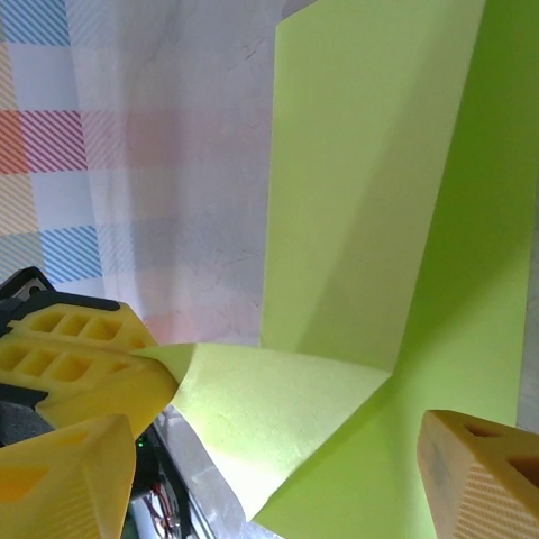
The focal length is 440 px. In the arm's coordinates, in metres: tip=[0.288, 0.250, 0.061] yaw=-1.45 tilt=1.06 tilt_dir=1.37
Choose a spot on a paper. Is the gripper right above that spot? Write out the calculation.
Paper: pixel (358, 489)
Going straight down, the gripper lands at: (438, 382)
Offset right in the image ≈ -0.034 m
Offset up in the image ≈ -0.054 m
Image right, in the arm's axes = (cos(yaw), sin(yaw)) = (cos(-1.45), sin(-1.45)) = (0.121, -0.993)
Image up, in the arm's axes = (-sin(yaw), cos(yaw)) = (0.993, 0.121)
Move = offset right × image right + offset up × image up = -0.034 × (0.121, -0.993) + (-0.054) × (0.993, 0.121) = (-0.058, 0.027) m
Goal = tip + move = (0.288, 0.250) + (-0.058, 0.027) = (0.230, 0.277) m
Distance to move = √((-0.058)² + 0.027²) = 0.064 m
Lined up (within 0.02 m)? 0.064 ≥ 0.02, so no
